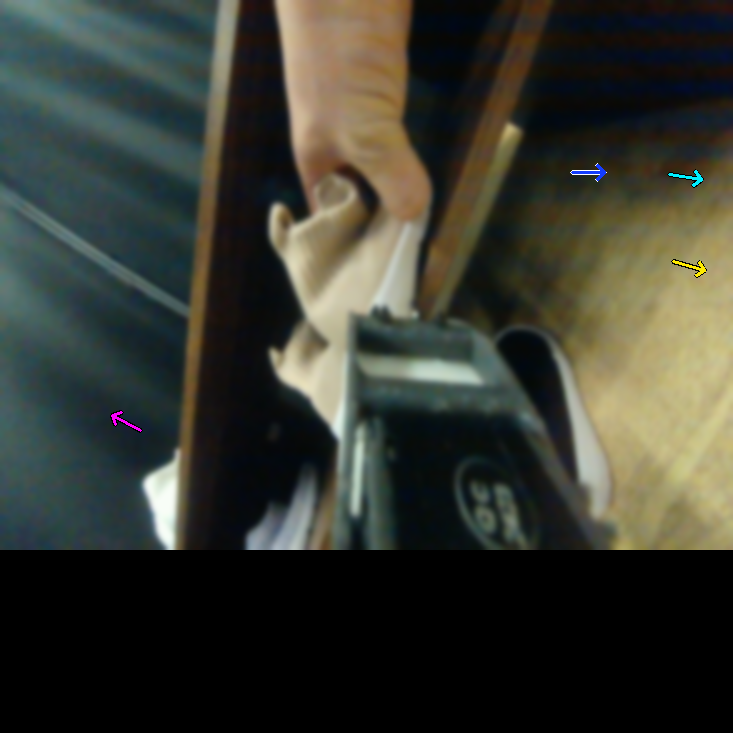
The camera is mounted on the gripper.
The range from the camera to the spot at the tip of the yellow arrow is 14.6 centimetres.
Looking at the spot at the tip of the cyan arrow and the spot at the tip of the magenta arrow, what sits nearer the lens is the spot at the tip of the cyan arrow.
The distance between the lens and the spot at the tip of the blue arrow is 23.0 centimetres.
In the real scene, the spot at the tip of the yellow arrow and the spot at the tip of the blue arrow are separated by 10.6 centimetres, point to point.
